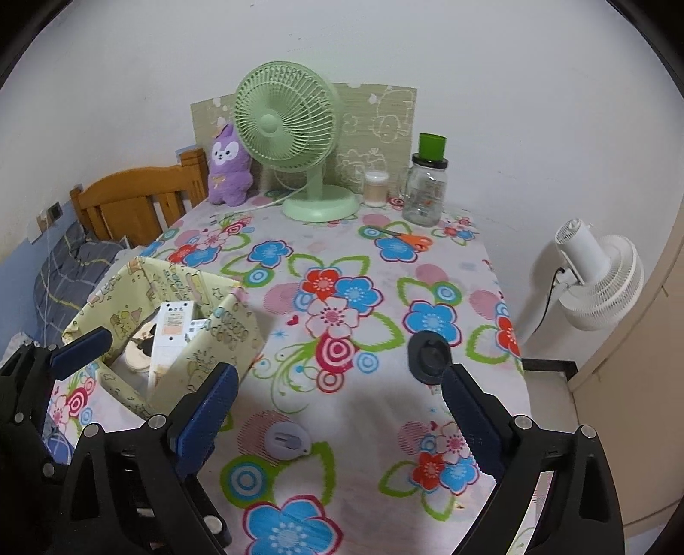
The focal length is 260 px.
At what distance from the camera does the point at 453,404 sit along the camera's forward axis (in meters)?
0.095

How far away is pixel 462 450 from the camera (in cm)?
19.9

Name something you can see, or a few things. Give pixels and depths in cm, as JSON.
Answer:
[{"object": "floral tabletop", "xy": [384, 299], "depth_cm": 36.4}, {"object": "small white round plastic disc", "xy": [286, 441], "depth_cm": 21.2}]

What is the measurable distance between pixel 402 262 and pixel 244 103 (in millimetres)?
395

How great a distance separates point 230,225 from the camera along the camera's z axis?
53.6 centimetres

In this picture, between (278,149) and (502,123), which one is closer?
(278,149)

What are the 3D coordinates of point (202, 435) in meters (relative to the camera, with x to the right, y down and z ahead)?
(-0.049, 0.055, 0.071)

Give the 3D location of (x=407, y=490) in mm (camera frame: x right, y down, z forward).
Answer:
(60, 190, 174)

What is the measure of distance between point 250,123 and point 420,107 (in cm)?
37.5

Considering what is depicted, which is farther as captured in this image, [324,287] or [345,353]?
[324,287]

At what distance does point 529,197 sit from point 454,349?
1.777 ft

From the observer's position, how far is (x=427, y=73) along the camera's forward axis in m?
0.439

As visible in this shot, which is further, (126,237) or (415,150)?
(126,237)

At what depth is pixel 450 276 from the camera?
40.5 centimetres

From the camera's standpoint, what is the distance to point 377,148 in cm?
58.2

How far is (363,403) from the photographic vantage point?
0.812ft

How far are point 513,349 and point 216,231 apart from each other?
0.585m

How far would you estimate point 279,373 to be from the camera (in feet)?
0.891
